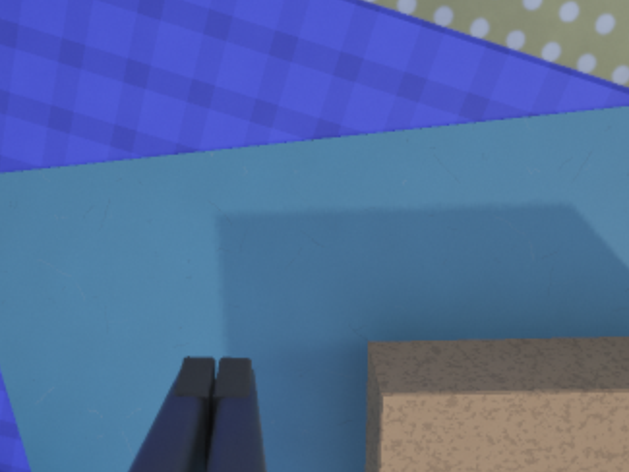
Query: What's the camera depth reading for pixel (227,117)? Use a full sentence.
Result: From the viewpoint of this photo, pixel (227,117) is 22.1cm away.
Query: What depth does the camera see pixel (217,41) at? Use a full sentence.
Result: From the viewpoint of this photo, pixel (217,41) is 21.4cm away.
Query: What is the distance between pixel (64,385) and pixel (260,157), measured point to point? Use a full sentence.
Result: The distance separating pixel (64,385) and pixel (260,157) is roughly 11.8cm.
